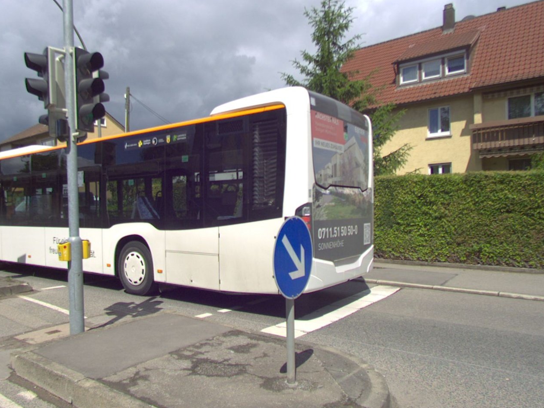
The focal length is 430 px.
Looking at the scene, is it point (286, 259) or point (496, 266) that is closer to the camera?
point (286, 259)

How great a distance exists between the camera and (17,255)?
9.46m

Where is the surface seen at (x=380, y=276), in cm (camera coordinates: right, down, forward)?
(150, 99, 624)

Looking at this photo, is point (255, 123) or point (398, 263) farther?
point (398, 263)

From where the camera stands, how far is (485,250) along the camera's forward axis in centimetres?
978

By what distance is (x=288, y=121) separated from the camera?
5.71 meters

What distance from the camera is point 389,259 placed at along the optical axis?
663 cm

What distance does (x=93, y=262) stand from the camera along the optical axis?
7.81 meters

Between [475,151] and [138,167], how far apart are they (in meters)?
17.8

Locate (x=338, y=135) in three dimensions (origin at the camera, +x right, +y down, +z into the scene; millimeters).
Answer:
(773, -794, 5269)

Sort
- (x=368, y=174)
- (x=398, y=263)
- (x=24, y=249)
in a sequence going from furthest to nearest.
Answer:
1. (x=24, y=249)
2. (x=398, y=263)
3. (x=368, y=174)

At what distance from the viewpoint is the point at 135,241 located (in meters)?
7.22

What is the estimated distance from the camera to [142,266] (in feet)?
23.1

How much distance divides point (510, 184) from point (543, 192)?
0.56 meters

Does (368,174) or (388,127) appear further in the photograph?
(388,127)

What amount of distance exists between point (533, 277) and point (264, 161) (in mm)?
5394

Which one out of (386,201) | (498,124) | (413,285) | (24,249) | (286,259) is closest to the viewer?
(286,259)

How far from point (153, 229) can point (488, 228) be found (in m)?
7.07

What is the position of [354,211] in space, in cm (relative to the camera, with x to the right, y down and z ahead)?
(101, 10, 556)

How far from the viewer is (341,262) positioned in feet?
17.2

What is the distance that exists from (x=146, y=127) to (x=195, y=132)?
1.11m

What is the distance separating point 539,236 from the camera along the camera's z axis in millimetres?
9261

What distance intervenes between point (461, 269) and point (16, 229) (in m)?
9.93
